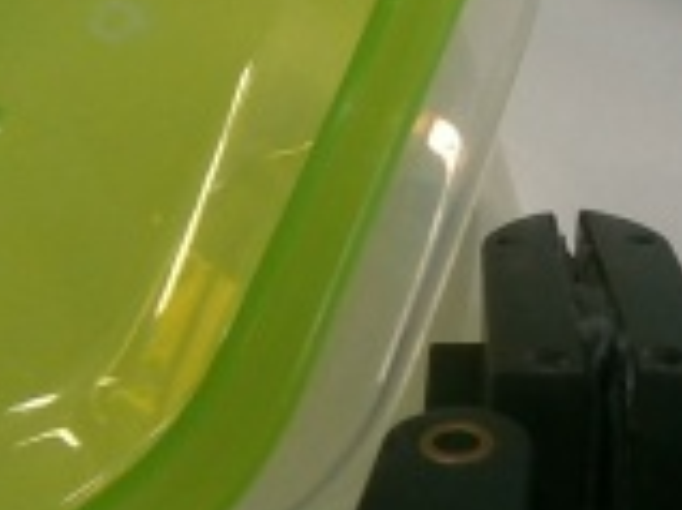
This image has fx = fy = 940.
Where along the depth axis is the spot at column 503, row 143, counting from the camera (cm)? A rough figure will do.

That's 14 centimeters.

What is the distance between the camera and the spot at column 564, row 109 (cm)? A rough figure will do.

About 14 centimeters.

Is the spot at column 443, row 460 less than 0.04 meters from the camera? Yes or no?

No

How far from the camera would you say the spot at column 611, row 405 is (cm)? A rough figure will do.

I'd say 8 centimeters.

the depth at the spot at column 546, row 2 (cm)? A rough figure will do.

It's about 15 centimeters away.

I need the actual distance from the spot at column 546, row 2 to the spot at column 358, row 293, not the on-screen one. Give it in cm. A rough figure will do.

It's about 6 centimeters.

